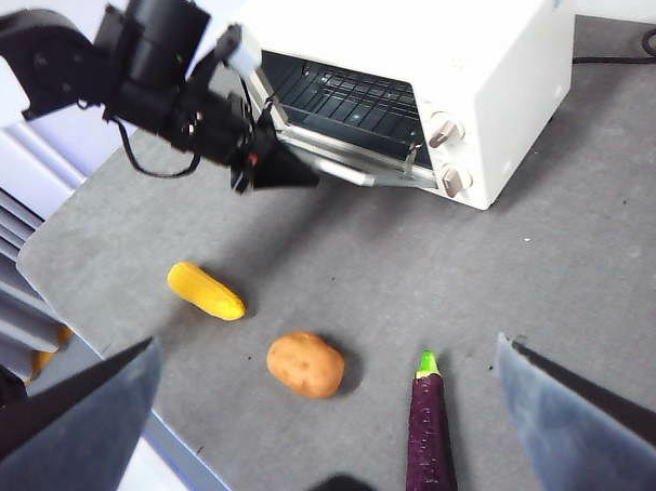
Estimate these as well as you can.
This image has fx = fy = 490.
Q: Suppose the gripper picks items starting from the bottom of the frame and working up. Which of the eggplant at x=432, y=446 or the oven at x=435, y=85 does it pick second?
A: the oven
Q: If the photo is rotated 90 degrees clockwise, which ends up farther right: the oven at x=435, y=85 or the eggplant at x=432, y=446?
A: the oven
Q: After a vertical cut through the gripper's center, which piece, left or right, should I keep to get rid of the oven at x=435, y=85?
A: left
